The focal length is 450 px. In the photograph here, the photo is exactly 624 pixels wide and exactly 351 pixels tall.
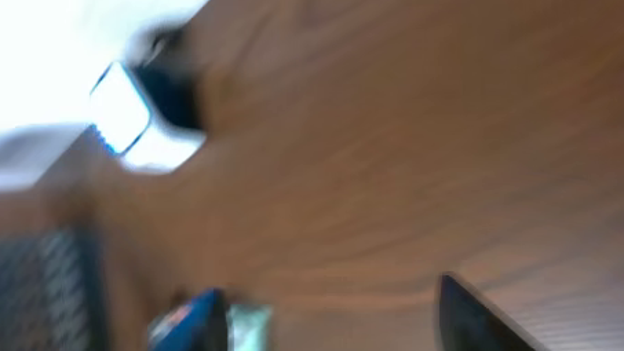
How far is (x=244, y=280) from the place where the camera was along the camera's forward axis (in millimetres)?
494

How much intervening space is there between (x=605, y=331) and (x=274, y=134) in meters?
0.30

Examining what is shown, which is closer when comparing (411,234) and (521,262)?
(521,262)

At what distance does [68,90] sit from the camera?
27.47 inches

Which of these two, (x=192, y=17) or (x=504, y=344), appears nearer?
(x=504, y=344)

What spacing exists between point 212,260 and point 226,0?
297 millimetres

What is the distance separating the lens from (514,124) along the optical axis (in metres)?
0.27

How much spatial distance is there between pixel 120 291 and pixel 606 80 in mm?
758

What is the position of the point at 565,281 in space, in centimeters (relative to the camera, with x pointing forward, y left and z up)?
(25.7, -14.6, -6.1)

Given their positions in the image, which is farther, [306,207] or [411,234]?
[306,207]

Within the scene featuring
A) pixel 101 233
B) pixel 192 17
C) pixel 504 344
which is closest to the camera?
pixel 504 344

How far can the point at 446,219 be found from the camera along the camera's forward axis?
30.8cm

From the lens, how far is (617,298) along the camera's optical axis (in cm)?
23.8

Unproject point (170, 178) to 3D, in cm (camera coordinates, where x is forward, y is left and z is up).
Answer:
(59.7, 18.8, -0.3)

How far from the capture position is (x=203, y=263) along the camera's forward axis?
553mm

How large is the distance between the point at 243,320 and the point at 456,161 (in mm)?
294

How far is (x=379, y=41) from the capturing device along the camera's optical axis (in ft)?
1.09

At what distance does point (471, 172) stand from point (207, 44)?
1.127 ft

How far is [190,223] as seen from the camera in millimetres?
567

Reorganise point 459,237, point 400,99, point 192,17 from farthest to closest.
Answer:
point 192,17 → point 400,99 → point 459,237

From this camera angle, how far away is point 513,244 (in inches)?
10.88

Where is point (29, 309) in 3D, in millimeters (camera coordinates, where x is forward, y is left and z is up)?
(724, 449, -212)

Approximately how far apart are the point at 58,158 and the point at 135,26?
1.755ft
